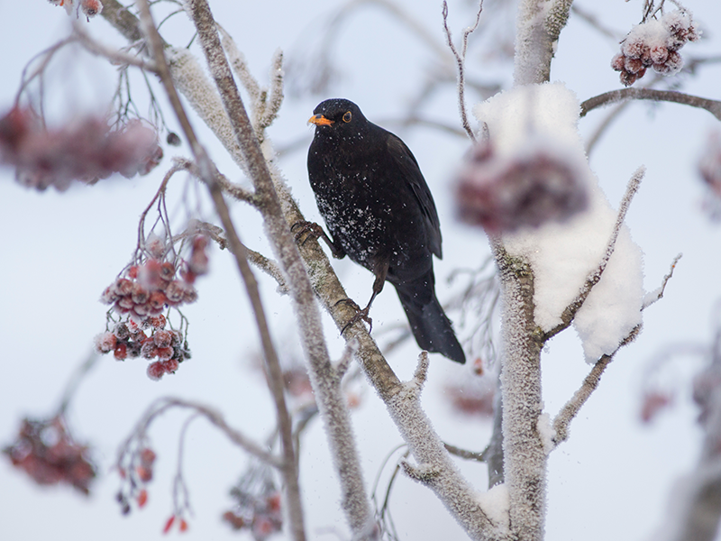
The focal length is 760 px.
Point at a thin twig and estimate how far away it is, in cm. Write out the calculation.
Pixel: (604, 260)
Edges: (548, 339), (645, 168)
Apparent size = sqrt((645 - 548)**2 + (339 - 168)**2) = 197 px
Physical size ~ 16.7 cm
Depth = focal length * physical size / apparent size = 760 * 16.7 / 197 = 64.4 cm
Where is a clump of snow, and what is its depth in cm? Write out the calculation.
Pixel: (569, 237)
Edges: (520, 88), (612, 351)
Apparent size = sqrt((612 - 520)**2 + (351 - 88)**2) = 279 px
Physical size ~ 24.5 cm
Depth = focal length * physical size / apparent size = 760 * 24.5 / 279 = 66.7 cm
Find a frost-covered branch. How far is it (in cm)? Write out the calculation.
Pixel: (600, 369)
Edges: (553, 443), (679, 253)
Apparent size = sqrt((679 - 553)**2 + (443 - 253)**2) = 228 px
Physical size ~ 19.5 cm
Depth = focal length * physical size / apparent size = 760 * 19.5 / 228 = 65.0 cm
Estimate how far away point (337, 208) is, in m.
0.983
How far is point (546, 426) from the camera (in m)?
0.651
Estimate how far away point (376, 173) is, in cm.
99.2
